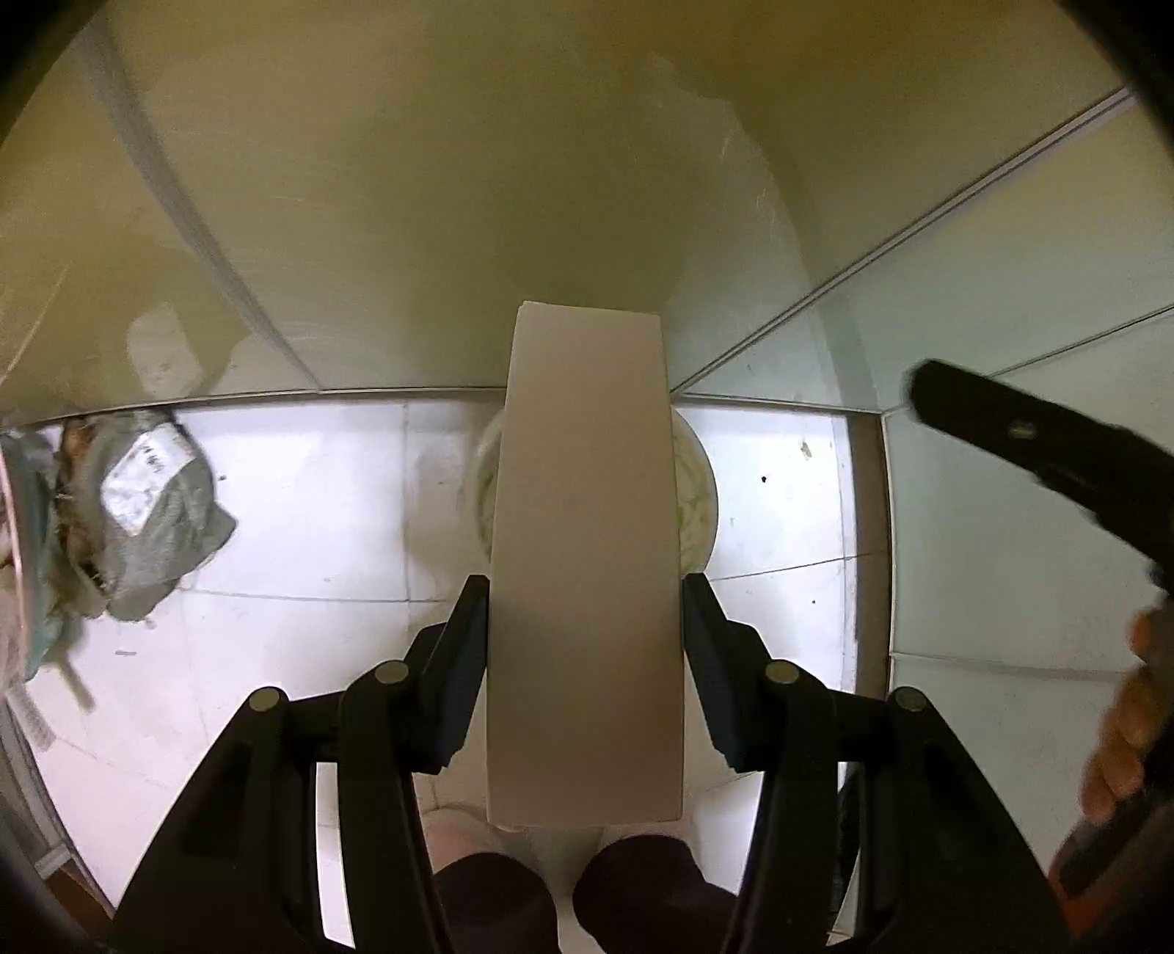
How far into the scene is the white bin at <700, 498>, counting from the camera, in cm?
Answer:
Its depth is about 33.6 cm.
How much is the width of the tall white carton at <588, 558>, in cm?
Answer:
Something like 5.1 cm.
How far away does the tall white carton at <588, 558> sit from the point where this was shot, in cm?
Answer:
11.9 cm, roughly.
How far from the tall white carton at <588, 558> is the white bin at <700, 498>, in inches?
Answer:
roughly 9.1 in
